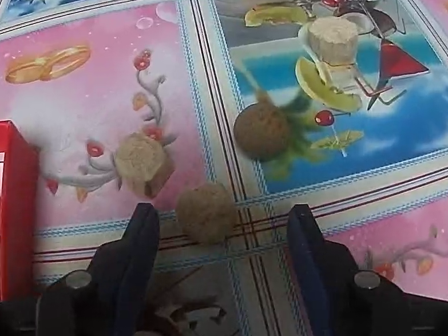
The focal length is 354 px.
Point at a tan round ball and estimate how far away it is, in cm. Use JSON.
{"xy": [207, 211], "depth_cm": 12.0}
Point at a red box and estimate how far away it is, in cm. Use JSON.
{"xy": [20, 191], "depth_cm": 11.8}
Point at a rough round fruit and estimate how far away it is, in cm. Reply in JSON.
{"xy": [261, 128], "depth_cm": 13.3}
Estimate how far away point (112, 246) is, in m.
0.091
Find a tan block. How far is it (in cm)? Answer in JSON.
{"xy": [144, 163], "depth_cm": 13.1}
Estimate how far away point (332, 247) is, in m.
0.091
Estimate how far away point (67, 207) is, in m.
0.133
